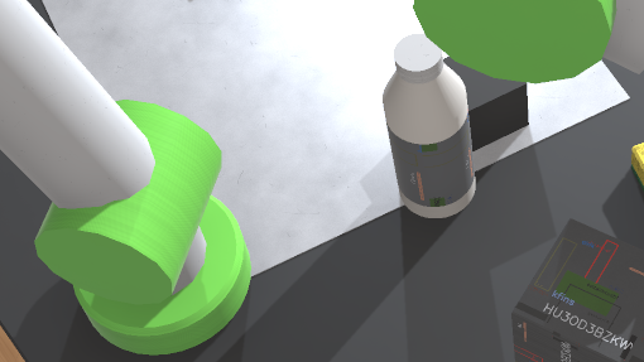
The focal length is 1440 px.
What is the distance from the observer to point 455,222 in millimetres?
990

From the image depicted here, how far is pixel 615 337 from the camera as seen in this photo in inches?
24.05

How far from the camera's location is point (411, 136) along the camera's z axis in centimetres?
91.5

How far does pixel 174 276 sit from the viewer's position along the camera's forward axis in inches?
34.94

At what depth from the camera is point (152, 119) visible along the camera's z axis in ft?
2.936

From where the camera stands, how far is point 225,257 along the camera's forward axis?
3.146 feet

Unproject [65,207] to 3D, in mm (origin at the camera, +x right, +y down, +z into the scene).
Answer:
(-153, 16, 871)

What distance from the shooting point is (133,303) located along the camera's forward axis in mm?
924

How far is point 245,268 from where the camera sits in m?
0.969

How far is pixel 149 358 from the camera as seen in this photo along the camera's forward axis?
96.7 cm
